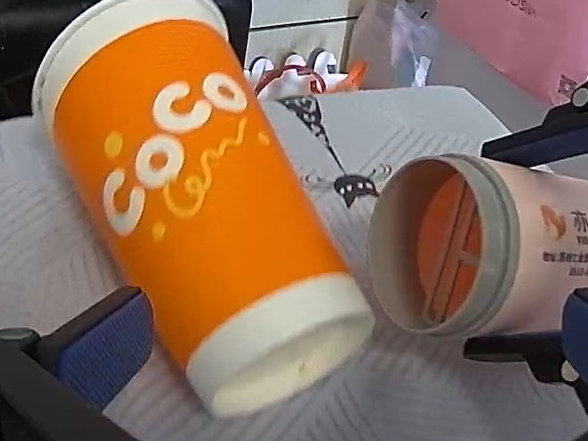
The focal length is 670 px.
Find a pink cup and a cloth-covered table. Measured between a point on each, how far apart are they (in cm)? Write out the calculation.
Pink cup: at (523, 253), depth ~ 19.3 cm
Cloth-covered table: at (433, 419), depth ~ 22.1 cm
Gap across the image ~ 6.9 cm
Depth gap = 22.1 - 19.3 = 2.8 cm
Distance = sqrt(gap across the image**2 + depth gap**2) = sqrt(6.9**2 + 2.8**2) = 7.4 cm
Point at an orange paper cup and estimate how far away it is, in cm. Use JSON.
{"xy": [192, 195], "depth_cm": 19.0}
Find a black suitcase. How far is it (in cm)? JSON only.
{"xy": [4, 43], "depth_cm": 66.1}
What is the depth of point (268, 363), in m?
0.191
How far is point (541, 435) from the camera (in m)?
0.224
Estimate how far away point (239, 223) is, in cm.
18.8
